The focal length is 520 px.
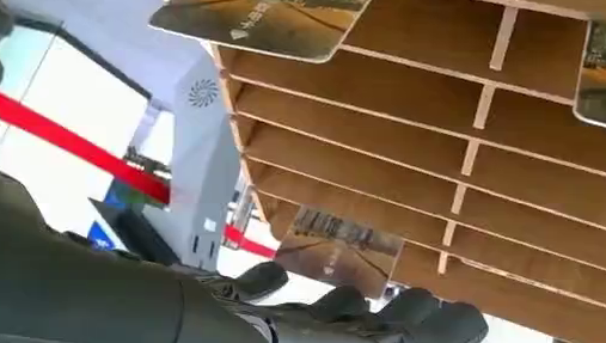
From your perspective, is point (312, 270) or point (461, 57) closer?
point (461, 57)

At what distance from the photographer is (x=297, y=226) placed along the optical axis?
0.25 meters

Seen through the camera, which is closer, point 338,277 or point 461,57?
point 461,57

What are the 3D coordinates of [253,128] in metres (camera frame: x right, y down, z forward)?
(-0.023, -0.020, 0.247)

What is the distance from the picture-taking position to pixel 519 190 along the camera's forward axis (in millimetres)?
189

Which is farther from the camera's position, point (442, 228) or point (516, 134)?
point (442, 228)

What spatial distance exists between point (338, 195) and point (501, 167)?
0.08 m

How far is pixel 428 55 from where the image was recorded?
16.2cm

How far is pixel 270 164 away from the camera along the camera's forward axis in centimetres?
24.3

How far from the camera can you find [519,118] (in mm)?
173

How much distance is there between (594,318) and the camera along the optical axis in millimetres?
232

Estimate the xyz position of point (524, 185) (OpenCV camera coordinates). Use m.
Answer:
(0.084, 0.005, 0.190)

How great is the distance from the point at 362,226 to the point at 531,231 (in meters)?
0.08

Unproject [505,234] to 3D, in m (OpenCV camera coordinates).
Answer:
(0.084, 0.026, 0.207)

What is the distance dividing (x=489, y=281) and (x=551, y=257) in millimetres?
35

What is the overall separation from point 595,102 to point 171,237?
4.721ft

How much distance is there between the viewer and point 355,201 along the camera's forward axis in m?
0.25

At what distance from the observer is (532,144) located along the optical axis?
168 millimetres

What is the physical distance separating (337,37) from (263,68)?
78mm

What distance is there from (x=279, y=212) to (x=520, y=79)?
156 millimetres

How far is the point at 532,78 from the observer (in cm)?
15.1
